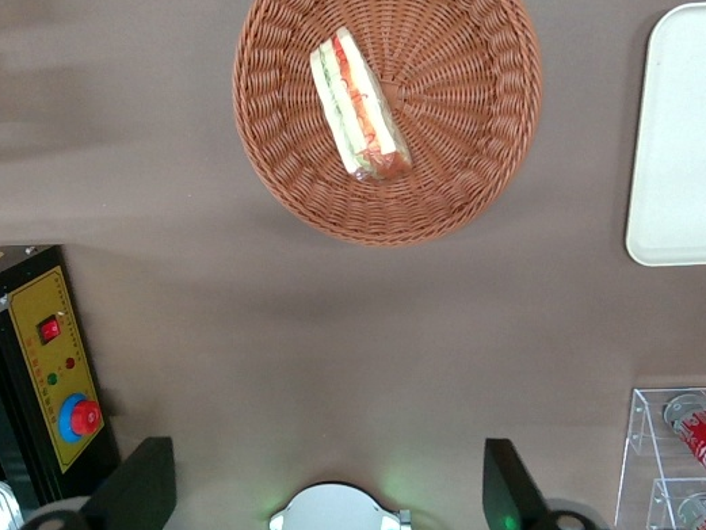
Query: Which is the more faraway one, pixel (241, 435) or pixel (690, 442)?
Result: pixel (241, 435)
Query: How far back from the lens is pixel (63, 91)?
Result: 584 mm
Query: Could you estimate how far pixel (491, 220) is from the camera?
Result: 589 mm
Query: From this vantage point, how far off is pixel (134, 209)?
Result: 623 mm
